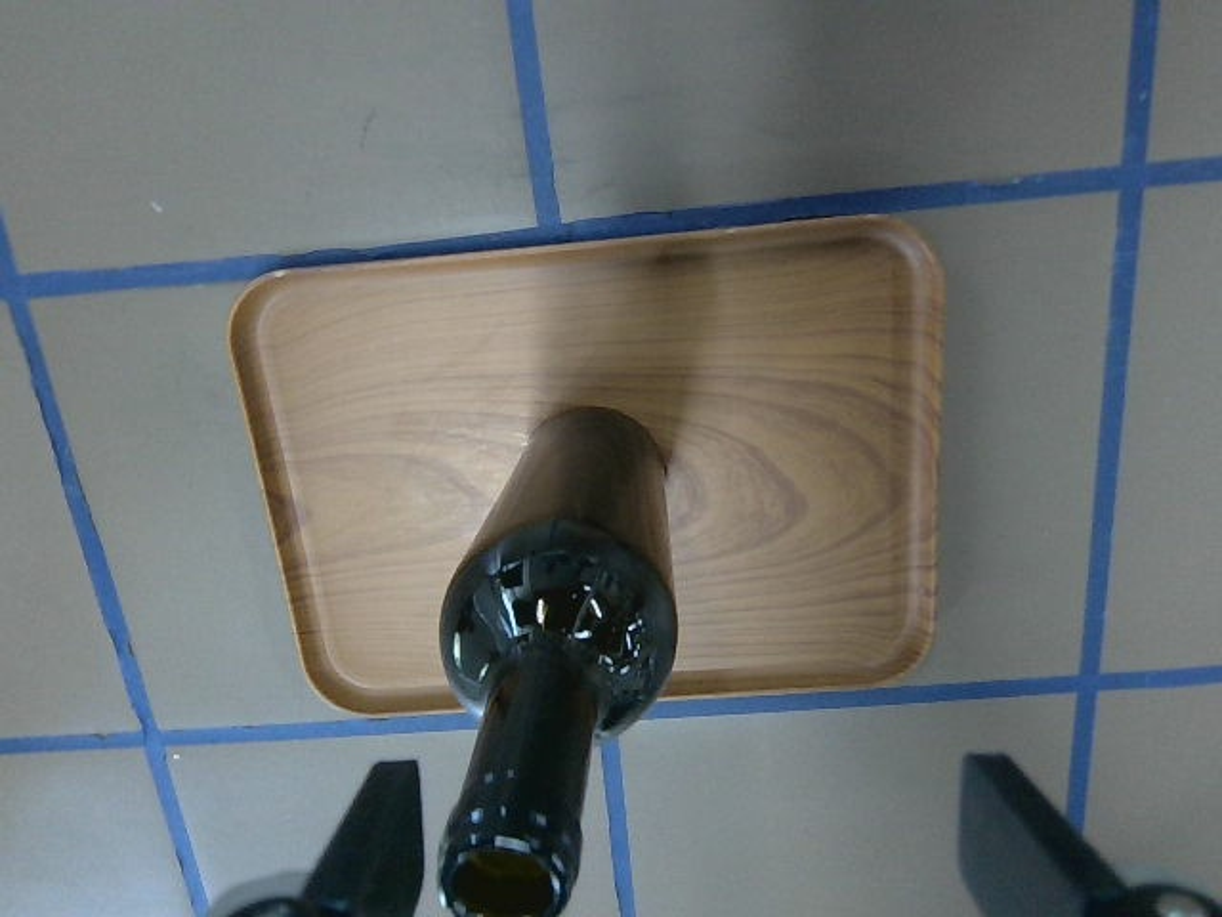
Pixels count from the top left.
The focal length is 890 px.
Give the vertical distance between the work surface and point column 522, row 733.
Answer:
0.216 metres
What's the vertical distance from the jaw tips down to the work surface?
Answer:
0.254 metres
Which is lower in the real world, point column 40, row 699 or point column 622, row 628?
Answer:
point column 40, row 699
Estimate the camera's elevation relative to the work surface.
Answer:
0.387 metres
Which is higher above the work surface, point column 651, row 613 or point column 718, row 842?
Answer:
point column 651, row 613
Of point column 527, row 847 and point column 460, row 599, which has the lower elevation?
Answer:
point column 460, row 599
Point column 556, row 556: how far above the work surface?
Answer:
0.155 metres
